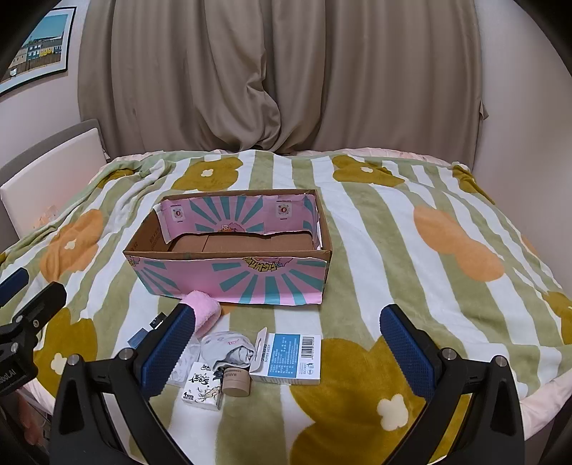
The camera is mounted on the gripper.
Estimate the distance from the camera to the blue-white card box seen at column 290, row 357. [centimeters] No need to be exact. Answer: about 25 centimeters
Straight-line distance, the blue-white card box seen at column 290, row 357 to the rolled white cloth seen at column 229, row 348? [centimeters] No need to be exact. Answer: about 7 centimeters
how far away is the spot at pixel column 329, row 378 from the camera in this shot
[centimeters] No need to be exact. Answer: about 23 centimeters
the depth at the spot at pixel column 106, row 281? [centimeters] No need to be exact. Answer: about 35 centimeters
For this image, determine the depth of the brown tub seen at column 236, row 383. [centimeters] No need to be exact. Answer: about 22 centimeters
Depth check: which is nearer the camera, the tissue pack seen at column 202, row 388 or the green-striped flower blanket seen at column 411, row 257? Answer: the tissue pack
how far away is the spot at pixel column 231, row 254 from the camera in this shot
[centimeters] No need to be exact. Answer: about 27 centimeters
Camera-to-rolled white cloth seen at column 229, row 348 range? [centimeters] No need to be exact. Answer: about 24 centimeters
